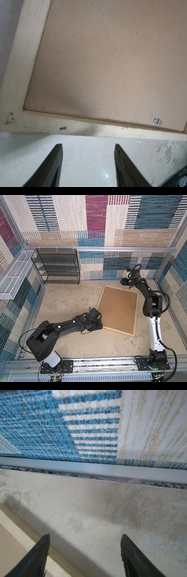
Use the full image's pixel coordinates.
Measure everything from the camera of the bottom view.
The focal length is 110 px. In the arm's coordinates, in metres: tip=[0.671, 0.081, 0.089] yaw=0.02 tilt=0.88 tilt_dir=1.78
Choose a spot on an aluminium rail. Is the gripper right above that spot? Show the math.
Aluminium rail: at (82, 467)
Spot straight below the gripper: (93, 537)
Offset right in the image ≈ -0.018 m
Offset up in the image ≈ 0.113 m
Image right, in the arm's axes = (cos(yaw), sin(yaw)) = (cos(0.02), sin(0.02)) = (1.000, 0.020)
Image up, in the arm's axes = (-sin(yaw), cos(yaw)) = (-0.020, 1.000)
Move = offset right * image right + offset up * image up = -0.018 * (1.000, 0.020) + 0.113 * (-0.020, 1.000) = (-0.020, 0.113) m
New position = tip + move = (0.671, 0.081) + (-0.020, 0.113) = (0.651, 0.194) m
Length of the move = sqrt((-0.020)^2 + 0.113^2) = 0.115 m
Lined up (within 0.02 m)? 0.115 >= 0.02, so no
